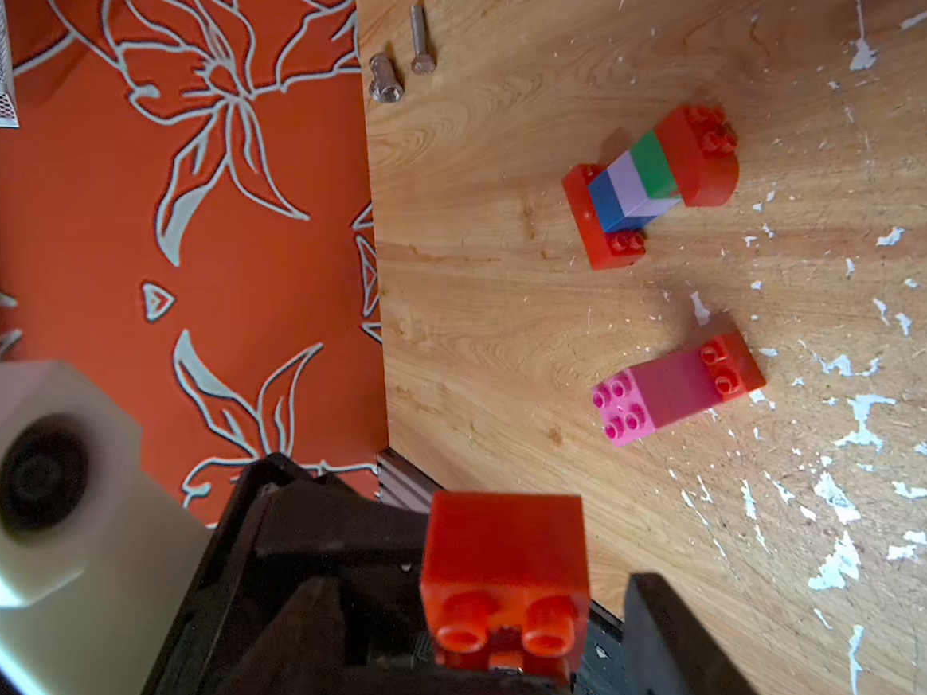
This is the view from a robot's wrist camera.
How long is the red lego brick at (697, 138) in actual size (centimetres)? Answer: I make the red lego brick at (697, 138) about 5.4 cm.
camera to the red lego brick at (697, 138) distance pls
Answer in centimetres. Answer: About 28.2 cm.
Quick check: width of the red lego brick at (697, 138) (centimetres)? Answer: Something like 3.7 cm.
